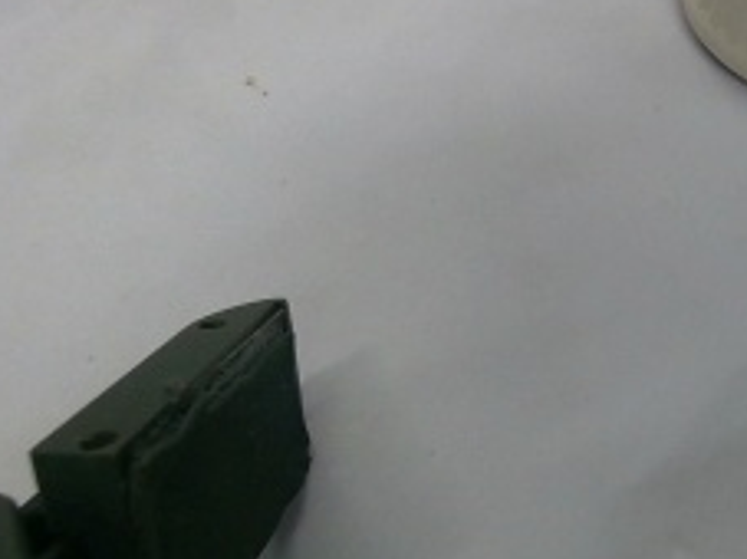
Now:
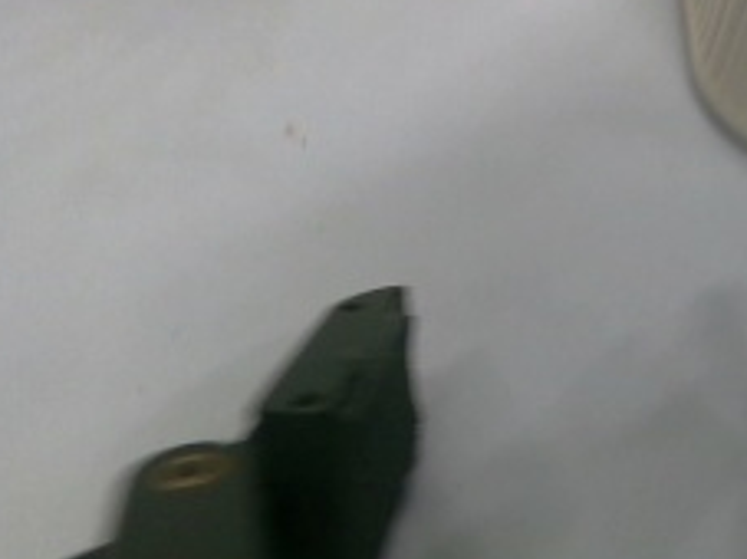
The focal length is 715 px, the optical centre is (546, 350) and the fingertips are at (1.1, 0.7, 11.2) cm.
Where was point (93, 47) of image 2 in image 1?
[44, 1]
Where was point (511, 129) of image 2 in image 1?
[487, 69]
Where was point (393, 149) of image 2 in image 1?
[360, 96]
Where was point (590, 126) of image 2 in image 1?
[571, 62]
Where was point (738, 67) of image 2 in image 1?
out of view
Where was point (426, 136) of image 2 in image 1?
[395, 80]
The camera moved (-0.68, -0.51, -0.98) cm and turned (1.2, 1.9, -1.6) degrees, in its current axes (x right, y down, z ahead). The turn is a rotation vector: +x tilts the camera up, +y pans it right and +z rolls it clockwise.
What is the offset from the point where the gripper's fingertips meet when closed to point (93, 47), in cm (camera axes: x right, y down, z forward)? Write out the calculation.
Match in image 1: (44, 1)
Lens distortion: small
Without the rotation = (44, 1) rotated by (-1.2, -1.9, 1.6) degrees = (23, -3)
Shift in x = 23 - 93 = -70 px
Pixels from centre = 23 - 546 = -523 px
Depth = (focal length * move right - pixels from centre * move ahead) / shift = (715 * (-0.68) - (-523) * (-0.98)) / (-70) = (-486.2 - 512.54) / (-70) = -998.74 / (-70) = 14.3 cm
Right of the camera = (x - centre x) * depth / focal length = (93 - 546) * 14.3 / 715 = -9.1 cm
Down from the camera = (y - centre y) * depth / focal length = (47 - 350) * 14.3 / 715 = -6.1 cm
Offset = (right, down, depth) - fingertips = (-9.1, -6.1, 14.3) - (1.1, 0.7, 11.2) = (-10.2, -6.8, 3.1) cm
Between the fingers? no
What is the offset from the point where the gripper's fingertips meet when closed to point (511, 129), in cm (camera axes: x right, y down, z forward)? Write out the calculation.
Match in image 1: (487, 69)
Lens distortion: small
Without the rotation = (487, 69) rotated by (-1.2, -1.9, 1.6) degrees = (471, 83)
Shift in y = 83 - 129 = -46 px
Pixels from centre = 83 - 350 = -267 px
Depth = (focal length * move down - pixels from centre * move ahead) / shift = (715 * (-0.51) - (-267) * (-0.98)) / (-46) = (-364.65 - 261.66) / (-46) = -626.31 / (-46) = 13.6 cm
Right of the camera = (x - centre x) * depth / focal length = (511 - 546) * 13.6 / 715 = -0.7 cm
Down from the camera = (y - centre y) * depth / focal length = (129 - 350) * 13.6 / 715 = -4.2 cm
Offset = (right, down, depth) - fingertips = (-0.7, -4.2, 13.6) - (1.1, 0.7, 11.2) = (-1.8, -4.9, 2.4) cm
Between the fingers? no
